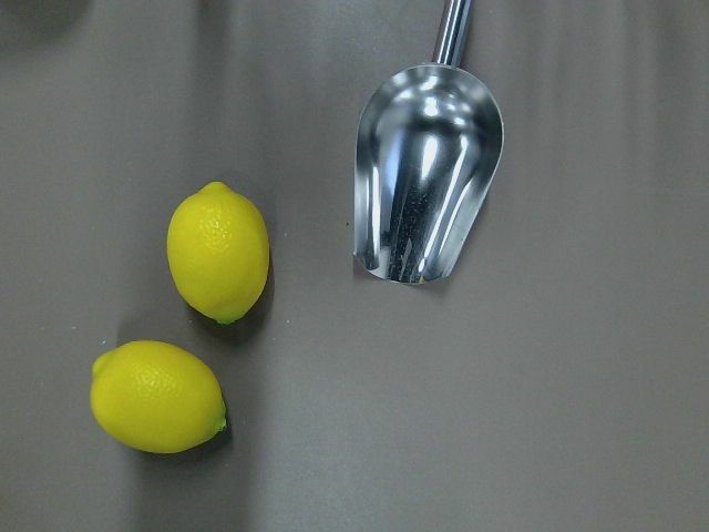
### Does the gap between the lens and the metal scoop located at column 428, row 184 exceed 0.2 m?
yes

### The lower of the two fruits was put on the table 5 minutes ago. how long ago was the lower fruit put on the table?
5 minutes ago

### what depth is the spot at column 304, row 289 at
0.376 m

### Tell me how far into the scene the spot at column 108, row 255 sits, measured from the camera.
0.375 m

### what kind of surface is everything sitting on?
a plain grey tabletop

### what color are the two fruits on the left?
They are yellow, with a bit of green at one tip.

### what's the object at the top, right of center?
a metal scoop

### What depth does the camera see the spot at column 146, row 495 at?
0.373 m

